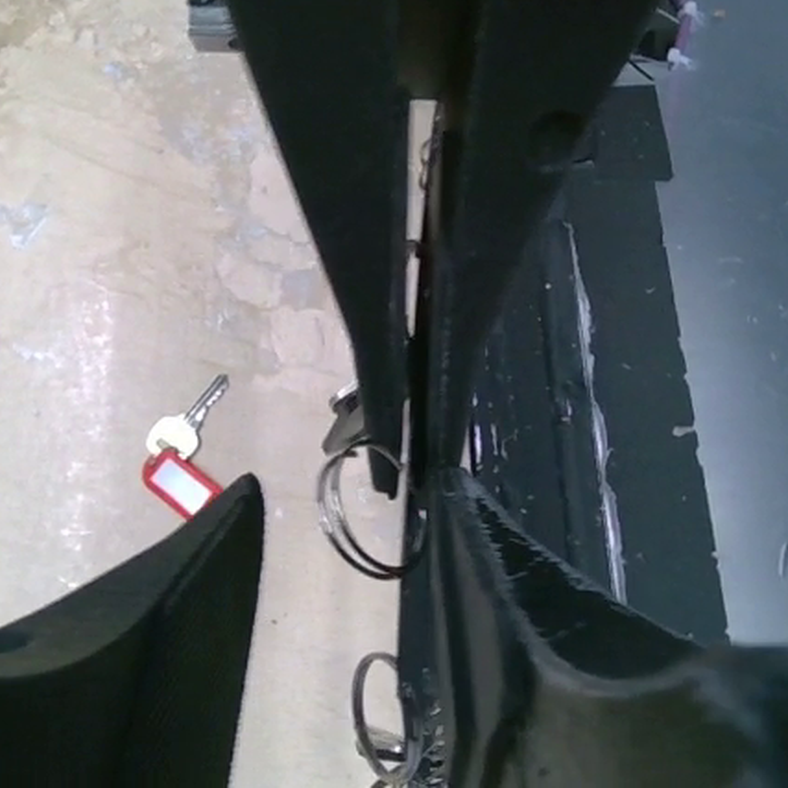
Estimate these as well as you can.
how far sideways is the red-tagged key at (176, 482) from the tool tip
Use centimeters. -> Centering the tool tip on the red-tagged key at (176, 482) calls for a sideways translation of 10.3cm to the left.
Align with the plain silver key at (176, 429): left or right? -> To line up with the plain silver key at (176, 429), the gripper must shift left.
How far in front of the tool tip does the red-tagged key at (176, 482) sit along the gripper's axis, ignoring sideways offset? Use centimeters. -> The red-tagged key at (176, 482) lies ahead of the gripper tips, along the gripper axis, by 13.6cm.
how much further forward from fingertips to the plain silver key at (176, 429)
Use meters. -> The approach-axis offset between the TCP and the plain silver key at (176, 429) is 0.163m.
